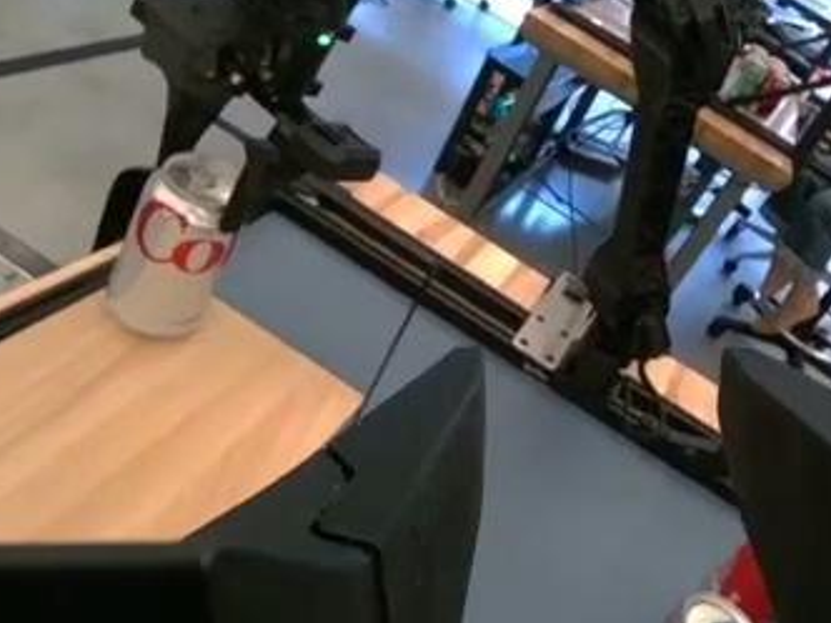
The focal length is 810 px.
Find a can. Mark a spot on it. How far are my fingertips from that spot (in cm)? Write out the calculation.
Where the fingertips would meet: pixel (603, 386), depth ≈ 11.0 cm
Can: pixel (178, 246), depth ≈ 53.0 cm
Ahead = object depth − fingertip depth = 53.0 − 11.0 = 42.0 cm
Right of the fingertips ≈ -23.9 cm
Down from the fingertips ≈ -1.8 cm
Total distance = √(ahead² + right² + down²) = √(42.0² + (-23.9)² + (-1.8)²) = 48.4 cm
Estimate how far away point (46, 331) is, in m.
0.538
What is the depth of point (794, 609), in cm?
8.4
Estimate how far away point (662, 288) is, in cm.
75.3
